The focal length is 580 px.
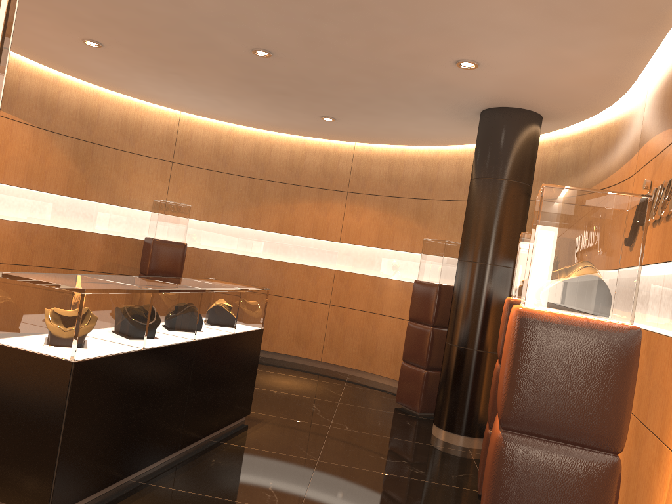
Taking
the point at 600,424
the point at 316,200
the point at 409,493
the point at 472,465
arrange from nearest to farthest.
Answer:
the point at 600,424 < the point at 409,493 < the point at 472,465 < the point at 316,200

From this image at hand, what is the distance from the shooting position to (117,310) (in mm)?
3252

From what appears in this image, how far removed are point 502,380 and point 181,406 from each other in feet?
8.39

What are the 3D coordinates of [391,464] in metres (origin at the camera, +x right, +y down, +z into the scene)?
(0.45, 1.73, 4.76)

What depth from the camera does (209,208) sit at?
27.8 ft

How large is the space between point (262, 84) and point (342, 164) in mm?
2550

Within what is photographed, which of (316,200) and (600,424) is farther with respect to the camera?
(316,200)

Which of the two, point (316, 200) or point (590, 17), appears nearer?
point (590, 17)

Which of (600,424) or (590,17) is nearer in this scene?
(600,424)

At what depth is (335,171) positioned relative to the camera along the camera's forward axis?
8.56 meters

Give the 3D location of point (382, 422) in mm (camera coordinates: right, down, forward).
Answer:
(478, 1760, 6015)

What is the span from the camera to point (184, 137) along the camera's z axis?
830cm

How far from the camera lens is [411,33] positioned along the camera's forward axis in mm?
4279

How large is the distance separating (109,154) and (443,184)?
4.47 meters

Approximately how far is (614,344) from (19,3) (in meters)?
5.25

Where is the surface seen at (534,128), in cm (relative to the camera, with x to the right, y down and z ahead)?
(194, -121, 569)

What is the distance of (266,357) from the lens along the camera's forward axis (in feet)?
28.4

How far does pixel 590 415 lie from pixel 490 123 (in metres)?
4.07

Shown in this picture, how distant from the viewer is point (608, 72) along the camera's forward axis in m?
4.43

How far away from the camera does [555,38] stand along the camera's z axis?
3989 millimetres

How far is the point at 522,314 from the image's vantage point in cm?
229

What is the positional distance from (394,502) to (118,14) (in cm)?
438

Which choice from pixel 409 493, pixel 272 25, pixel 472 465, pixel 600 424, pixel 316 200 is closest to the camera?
pixel 600 424
